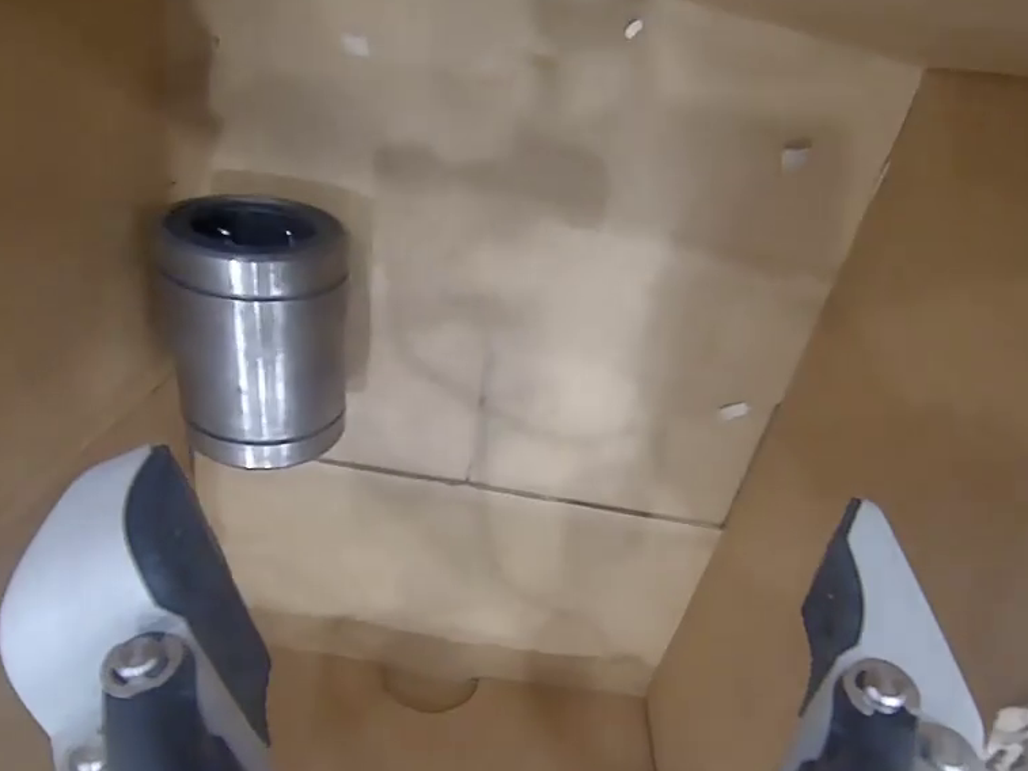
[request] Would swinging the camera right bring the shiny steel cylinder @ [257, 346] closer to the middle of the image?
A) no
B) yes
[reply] A)
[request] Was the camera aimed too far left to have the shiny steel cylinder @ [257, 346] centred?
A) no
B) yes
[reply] A)
